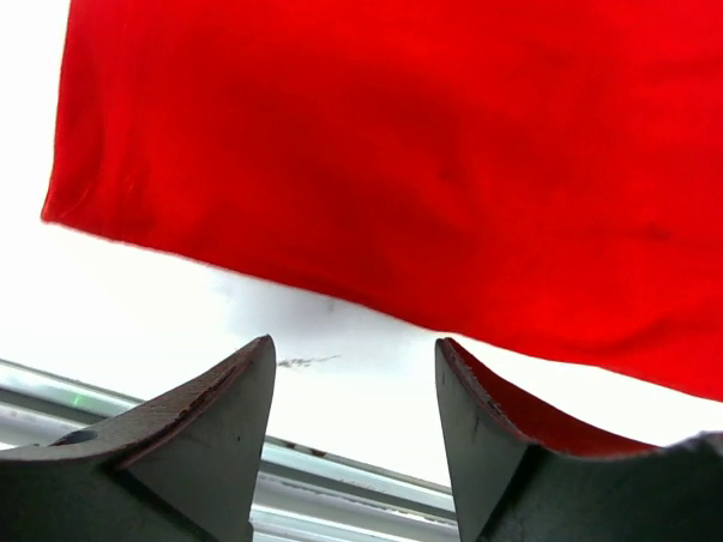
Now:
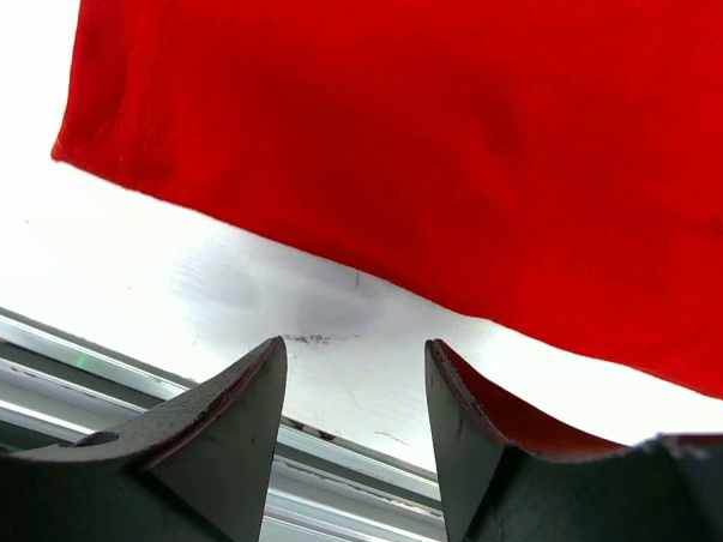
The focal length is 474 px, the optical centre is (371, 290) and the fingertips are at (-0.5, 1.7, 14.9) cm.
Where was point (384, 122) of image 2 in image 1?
[341, 162]
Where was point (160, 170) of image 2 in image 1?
[141, 221]
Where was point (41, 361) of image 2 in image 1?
[39, 405]
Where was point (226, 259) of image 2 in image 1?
[207, 299]
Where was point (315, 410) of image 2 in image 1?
[305, 430]
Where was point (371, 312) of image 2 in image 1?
[346, 334]
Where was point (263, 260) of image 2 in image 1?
[241, 297]
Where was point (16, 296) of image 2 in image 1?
[15, 347]
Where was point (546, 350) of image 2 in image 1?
[514, 357]
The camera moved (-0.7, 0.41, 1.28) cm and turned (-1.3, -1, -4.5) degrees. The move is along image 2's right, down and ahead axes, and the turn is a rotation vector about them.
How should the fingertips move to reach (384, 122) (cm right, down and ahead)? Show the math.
Match in image 1: (341, 162)
Lens distortion: small
Corrected for the turn = (341, 162) rotated by (1.3, 1, 4.5) degrees = (360, 149)
Parallax in y = 149 - 122 = 27 px
Pixels from centre = 149 - 290 = -141 px
Depth = (focal length * move down - pixels from centre * move ahead) / parallax = (474 * 0.41 - (-141) * 1.28) / 27 = (194.34 - (-180.48)) / 27 = 374.82 / 27 = 13.9 cm
Right of the camera = (x - centre x) * depth / focal length = (384 - 371) * 13.9 / 474 = 0.4 cm
Down from the camera = (y - centre y) * depth / focal length = (122 - 290) * 13.9 / 474 = -4.9 cm
Offset = (right, down, depth) - fingertips = (0.4, -4.9, 13.9) - (-0.5, 1.7, 14.9) = (0.9, -6.6, -1.0) cm
Between the fingers? no
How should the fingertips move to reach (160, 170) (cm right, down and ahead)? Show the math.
Match in image 1: (141, 221)
Lens distortion: small
Corrected for the turn = (141, 221) rotated by (1.3, 1, 4.5) degrees = (157, 193)
Parallax in y = 193 - 170 = 23 px
Pixels from centre = 193 - 290 = -97 px
Depth = (focal length * move down - pixels from centre * move ahead) / parallax = (474 * 0.41 - (-97) * 1.28) / 23 = (194.34 - (-124.16)) / 23 = 318.5 / 23 = 13.8 cm
Right of the camera = (x - centre x) * depth / focal length = (160 - 371) * 13.8 / 474 = -6.1 cm
Down from the camera = (y - centre y) * depth / focal length = (170 - 290) * 13.8 / 474 = -3.5 cm
Offset = (right, down, depth) - fingertips = (-6.1, -3.5, 13.8) - (-0.5, 1.7, 14.9) = (-5.6, -5.2, -1.1) cm
Between the fingers? no
